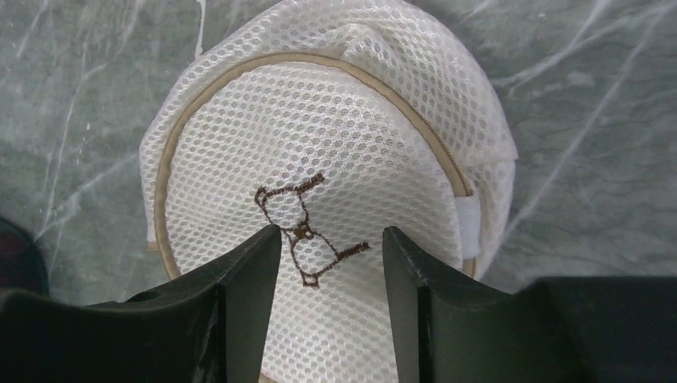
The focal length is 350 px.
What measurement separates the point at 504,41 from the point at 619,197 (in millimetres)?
78

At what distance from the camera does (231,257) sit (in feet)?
0.342

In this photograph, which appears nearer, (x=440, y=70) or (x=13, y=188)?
(x=440, y=70)

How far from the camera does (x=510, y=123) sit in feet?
0.479

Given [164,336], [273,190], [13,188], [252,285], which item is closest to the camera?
[164,336]

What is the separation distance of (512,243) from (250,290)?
11.2 centimetres

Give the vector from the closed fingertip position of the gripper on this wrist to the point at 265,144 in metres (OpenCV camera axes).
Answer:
(-0.031, -0.039, 0.010)

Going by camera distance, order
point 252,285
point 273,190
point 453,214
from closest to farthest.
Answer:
1. point 252,285
2. point 453,214
3. point 273,190

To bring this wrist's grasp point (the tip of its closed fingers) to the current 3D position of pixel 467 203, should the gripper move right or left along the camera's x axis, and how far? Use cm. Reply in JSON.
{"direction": "right", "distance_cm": 5.2}

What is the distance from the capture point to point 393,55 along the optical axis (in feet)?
0.479

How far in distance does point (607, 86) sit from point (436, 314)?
12.5 centimetres

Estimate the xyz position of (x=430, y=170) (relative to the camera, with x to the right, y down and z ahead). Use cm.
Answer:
(3.3, -0.7, 13.2)

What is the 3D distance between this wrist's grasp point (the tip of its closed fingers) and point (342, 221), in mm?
9

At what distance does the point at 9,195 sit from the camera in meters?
0.300

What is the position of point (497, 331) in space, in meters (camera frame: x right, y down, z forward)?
(0.020, 0.018, 0.045)

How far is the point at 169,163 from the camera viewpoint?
17.9 centimetres

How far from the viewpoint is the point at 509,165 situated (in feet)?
0.443

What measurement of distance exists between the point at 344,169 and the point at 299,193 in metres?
0.025

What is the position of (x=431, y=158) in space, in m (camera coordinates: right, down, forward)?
(0.033, -0.012, 0.132)

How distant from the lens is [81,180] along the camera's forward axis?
10.24 inches

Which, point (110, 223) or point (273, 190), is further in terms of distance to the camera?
point (110, 223)

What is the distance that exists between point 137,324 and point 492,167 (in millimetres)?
126

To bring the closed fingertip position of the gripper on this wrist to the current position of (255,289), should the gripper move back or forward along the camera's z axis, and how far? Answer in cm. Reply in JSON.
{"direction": "back", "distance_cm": 4.1}

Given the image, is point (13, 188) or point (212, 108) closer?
point (212, 108)

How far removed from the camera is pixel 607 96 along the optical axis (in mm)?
133

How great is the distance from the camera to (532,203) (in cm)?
14.5

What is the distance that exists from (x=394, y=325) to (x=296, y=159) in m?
0.080
